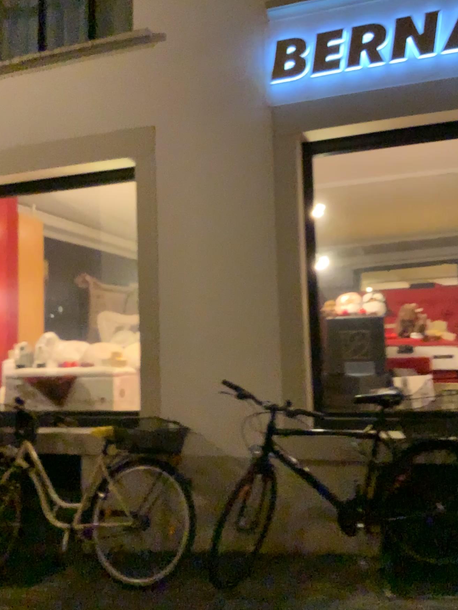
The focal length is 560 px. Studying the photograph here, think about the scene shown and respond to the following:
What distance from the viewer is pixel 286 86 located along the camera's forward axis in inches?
143

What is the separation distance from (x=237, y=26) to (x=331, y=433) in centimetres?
276

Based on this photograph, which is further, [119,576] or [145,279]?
[145,279]

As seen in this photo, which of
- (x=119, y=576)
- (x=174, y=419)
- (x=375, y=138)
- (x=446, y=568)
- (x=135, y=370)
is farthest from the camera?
(x=135, y=370)

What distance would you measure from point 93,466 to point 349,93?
2997 mm

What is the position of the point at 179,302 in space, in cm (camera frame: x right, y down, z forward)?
(-33, -2, 379)

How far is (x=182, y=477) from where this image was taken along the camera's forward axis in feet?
11.5

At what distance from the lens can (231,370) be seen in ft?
11.9

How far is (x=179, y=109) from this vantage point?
12.8 ft

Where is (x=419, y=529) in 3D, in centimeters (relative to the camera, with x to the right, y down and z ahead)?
(105, 123, 308)

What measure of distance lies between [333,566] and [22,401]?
2605 mm

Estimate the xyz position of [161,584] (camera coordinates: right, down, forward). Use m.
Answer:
(-0.38, 1.56, 3.15)

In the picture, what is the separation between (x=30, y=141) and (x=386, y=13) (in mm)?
2697

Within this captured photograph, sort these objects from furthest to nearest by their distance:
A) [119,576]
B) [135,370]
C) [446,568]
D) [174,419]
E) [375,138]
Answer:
[135,370]
[174,419]
[375,138]
[119,576]
[446,568]

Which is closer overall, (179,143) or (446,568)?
(446,568)

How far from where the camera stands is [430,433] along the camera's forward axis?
3.05m

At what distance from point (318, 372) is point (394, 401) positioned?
19.9 inches

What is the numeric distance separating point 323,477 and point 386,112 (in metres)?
2.27

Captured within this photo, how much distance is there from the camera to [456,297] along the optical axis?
3.47 m

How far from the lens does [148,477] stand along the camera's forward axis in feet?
11.4

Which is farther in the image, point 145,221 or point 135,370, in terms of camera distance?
point 135,370

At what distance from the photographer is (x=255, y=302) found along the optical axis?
364 centimetres

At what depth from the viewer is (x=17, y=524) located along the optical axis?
4.06 metres
